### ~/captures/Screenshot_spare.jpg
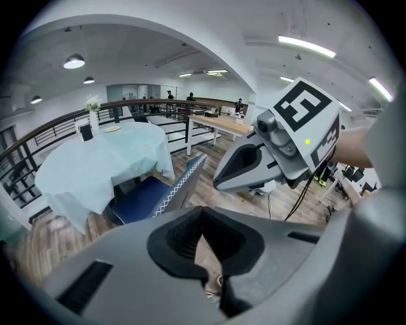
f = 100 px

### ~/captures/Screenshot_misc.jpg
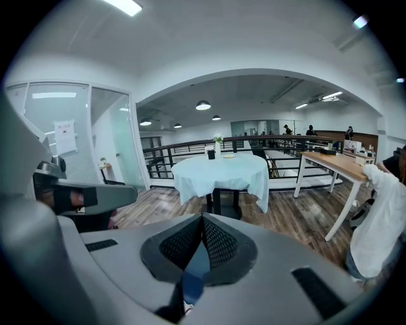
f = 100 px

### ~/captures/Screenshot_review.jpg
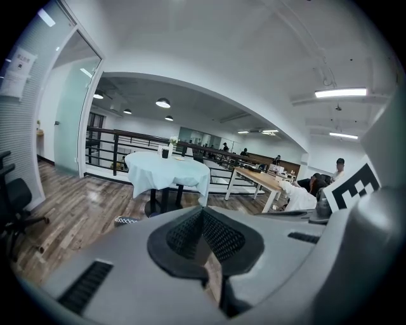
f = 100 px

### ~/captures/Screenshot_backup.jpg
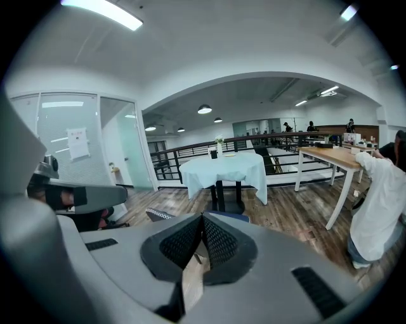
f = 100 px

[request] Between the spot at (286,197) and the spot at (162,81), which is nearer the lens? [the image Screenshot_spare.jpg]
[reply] That's the spot at (286,197).
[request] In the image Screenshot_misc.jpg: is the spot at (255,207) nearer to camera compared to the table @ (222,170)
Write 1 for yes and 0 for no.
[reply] 0
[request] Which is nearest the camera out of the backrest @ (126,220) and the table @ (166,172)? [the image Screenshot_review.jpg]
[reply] Pretty sure it's the backrest.
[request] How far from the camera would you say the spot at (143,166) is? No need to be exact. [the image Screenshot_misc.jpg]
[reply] Roughly 79 inches from the viewpoint.
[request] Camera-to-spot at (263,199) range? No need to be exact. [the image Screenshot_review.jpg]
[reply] Around 90 inches.
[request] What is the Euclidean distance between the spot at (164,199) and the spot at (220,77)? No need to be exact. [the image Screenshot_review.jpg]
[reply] I'd say 98 inches.
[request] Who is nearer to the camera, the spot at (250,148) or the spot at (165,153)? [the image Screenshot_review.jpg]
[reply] It looks like the spot at (165,153) is nearer.
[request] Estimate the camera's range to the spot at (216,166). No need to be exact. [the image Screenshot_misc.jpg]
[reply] I'd estimate 33 inches.
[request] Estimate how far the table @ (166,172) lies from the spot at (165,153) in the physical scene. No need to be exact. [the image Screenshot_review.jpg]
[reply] approx 21 inches
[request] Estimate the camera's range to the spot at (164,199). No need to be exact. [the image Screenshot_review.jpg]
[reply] 40 inches from the camera.
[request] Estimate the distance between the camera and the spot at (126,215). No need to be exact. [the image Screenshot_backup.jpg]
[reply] That's 54 inches.
